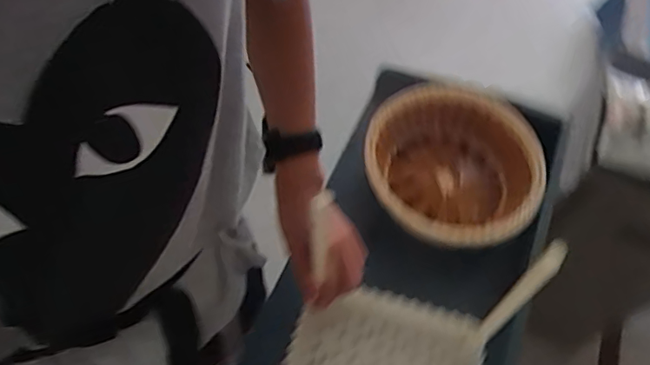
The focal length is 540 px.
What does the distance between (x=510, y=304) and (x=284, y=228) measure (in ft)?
0.85

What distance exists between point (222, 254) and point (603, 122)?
0.77 m

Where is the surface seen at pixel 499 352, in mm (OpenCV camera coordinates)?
(201, 196, 624)

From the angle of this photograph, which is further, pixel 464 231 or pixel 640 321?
pixel 640 321

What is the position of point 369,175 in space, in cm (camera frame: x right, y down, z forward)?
(6.0, -1.0, 72.4)

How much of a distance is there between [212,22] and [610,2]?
7.883ft

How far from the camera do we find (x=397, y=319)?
61.4cm

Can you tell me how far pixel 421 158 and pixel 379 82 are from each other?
0.486 feet

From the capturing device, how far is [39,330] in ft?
1.27

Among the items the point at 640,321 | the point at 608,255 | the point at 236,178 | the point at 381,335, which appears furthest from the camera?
the point at 640,321

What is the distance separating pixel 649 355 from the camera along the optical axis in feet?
4.46

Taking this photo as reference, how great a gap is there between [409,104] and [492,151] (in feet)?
0.48

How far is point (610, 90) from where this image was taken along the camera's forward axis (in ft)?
3.37

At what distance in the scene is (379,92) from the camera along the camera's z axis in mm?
866

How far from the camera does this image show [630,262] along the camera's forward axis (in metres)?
1.09

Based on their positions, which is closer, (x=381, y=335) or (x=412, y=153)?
(x=381, y=335)

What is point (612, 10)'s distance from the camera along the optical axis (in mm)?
2182

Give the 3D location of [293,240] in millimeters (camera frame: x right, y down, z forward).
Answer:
(-36, 65, 608)

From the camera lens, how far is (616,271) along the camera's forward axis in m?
1.13

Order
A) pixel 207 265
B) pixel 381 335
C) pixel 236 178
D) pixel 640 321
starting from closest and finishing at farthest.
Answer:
pixel 236 178 < pixel 207 265 < pixel 381 335 < pixel 640 321

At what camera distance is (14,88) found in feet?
0.84

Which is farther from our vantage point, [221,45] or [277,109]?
[277,109]

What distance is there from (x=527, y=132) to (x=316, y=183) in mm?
345
